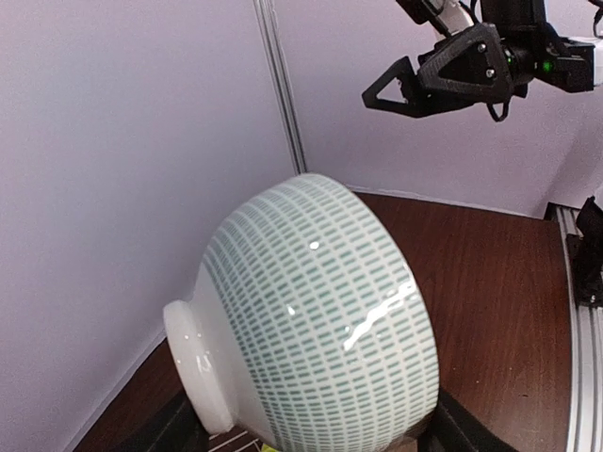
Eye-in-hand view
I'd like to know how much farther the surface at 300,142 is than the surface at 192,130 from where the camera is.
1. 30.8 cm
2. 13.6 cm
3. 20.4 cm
1
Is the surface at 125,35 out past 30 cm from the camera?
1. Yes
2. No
1
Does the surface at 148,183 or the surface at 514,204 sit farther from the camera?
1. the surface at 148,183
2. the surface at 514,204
2
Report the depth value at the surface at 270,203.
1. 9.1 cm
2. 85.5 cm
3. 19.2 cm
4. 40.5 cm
1
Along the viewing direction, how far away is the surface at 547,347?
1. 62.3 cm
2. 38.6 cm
2
